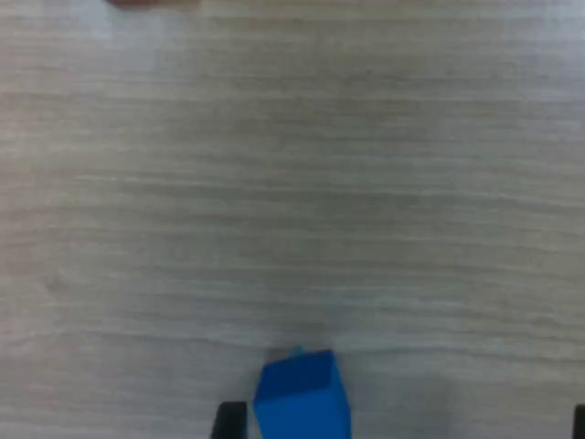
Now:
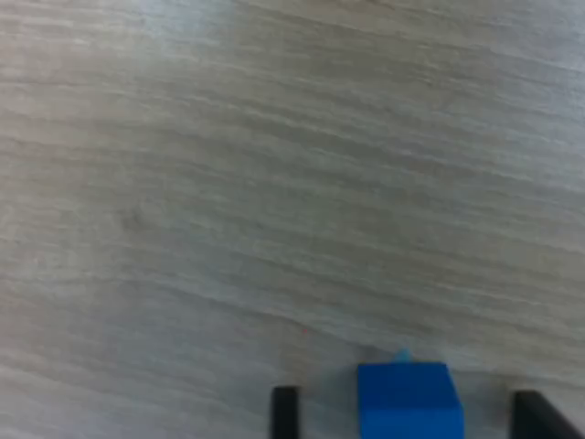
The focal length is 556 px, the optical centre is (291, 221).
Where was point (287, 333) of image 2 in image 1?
[201, 350]
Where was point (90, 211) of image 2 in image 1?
[20, 283]
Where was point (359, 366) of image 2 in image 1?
[264, 366]
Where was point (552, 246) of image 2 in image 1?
[392, 240]
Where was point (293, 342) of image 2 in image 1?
[208, 357]
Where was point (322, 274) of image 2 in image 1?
[218, 298]
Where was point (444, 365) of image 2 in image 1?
[330, 352]
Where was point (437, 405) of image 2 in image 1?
[313, 387]
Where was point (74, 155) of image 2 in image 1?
out of view
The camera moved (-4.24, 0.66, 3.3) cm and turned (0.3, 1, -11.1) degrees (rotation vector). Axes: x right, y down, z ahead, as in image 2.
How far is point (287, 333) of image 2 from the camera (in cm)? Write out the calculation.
In image 1: (201, 350)
Lens distortion: small
Without the rotation = (201, 350) rotated by (-0.3, -1, 11.1) degrees = (167, 333)
Disparity in x = 167 - 287 = -120 px
Pixels from centre = 167 - 291 = -124 px
Depth = (focal length * move right - pixels from centre * move ahead) / disparity = (556 * (-4.24) - (-124) * 3.3) / (-120) = (-2357.44 - (-409.2)) / (-120) = -1948.24 / (-120) = 16.2 cm
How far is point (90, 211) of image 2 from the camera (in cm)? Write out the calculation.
In image 1: (20, 283)
Lens distortion: small
Without the rotation = (20, 283) rotated by (-0.3, -1, 11.1) degrees = (1, 232)
Disparity in x = 1 - 90 = -89 px
Pixels from centre = 1 - 291 = -290 px
Depth = (focal length * move right - pixels from centre * move ahead) / disparity = (556 * (-4.24) - (-290) * 3.3) / (-89) = (-2357.44 - (-957)) / (-89) = -1400.44 / (-89) = 15.7 cm
